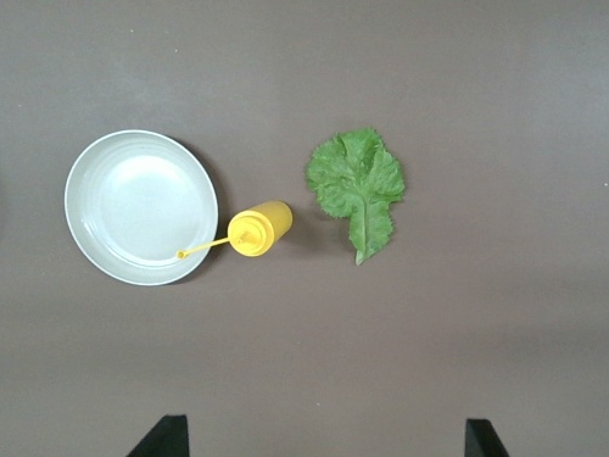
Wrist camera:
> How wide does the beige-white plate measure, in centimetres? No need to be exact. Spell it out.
nineteen centimetres
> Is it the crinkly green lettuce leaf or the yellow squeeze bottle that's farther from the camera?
the crinkly green lettuce leaf
